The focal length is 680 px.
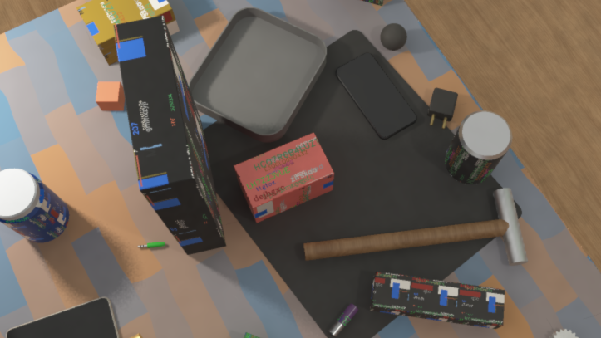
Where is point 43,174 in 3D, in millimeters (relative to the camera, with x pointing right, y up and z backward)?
(-384, -9, -1028)

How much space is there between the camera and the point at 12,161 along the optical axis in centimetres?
103.6

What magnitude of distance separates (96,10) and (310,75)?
34.2 centimetres

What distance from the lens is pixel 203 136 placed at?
1.016m

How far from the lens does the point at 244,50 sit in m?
1.093

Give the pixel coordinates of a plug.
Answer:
[442,105]

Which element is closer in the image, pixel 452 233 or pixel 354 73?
pixel 452 233

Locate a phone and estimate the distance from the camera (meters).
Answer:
(61, 337), 0.935 meters

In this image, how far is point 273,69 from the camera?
1.081m

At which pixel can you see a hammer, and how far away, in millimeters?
[435,236], 959 millimeters

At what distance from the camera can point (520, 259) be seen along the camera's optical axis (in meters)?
0.944

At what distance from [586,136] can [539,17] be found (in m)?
0.387

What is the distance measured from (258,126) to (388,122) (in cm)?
20.0

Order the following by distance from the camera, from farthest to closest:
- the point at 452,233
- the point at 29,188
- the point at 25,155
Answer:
the point at 25,155
the point at 452,233
the point at 29,188

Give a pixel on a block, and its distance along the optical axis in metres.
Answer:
(110,96), 1.035 metres

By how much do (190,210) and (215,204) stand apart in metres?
0.150

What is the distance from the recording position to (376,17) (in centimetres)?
111.8

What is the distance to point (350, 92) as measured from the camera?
1.059 meters

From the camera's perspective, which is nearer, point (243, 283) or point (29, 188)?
point (29, 188)

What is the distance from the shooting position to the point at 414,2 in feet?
6.480

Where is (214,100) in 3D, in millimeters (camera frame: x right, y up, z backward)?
(-133, 107, -1063)
